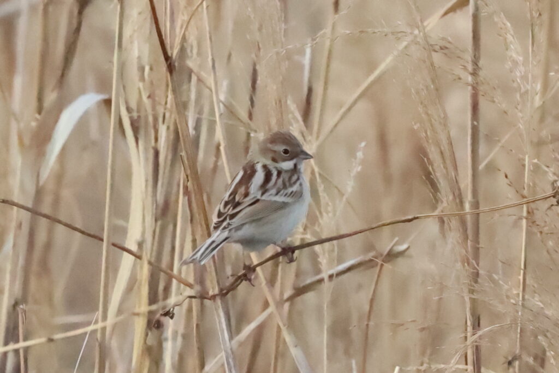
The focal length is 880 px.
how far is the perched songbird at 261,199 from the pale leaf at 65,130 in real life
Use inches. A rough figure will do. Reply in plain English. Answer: The distance separating the pale leaf at 65,130 and the perched songbird at 261,199 is roughly 6 inches.
